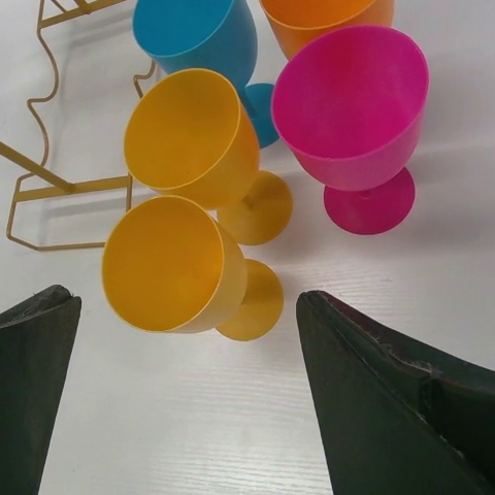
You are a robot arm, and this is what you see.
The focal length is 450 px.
Question: If an outpainting tool extended the scene outward past the blue cup located at 183,36, away from the pink cup located at 350,95, which border would grow, left or right?
Answer: left

Question: Would pulling the pink cup located at 350,95 to the left bring it closer to the centre of the photo?
Answer: yes

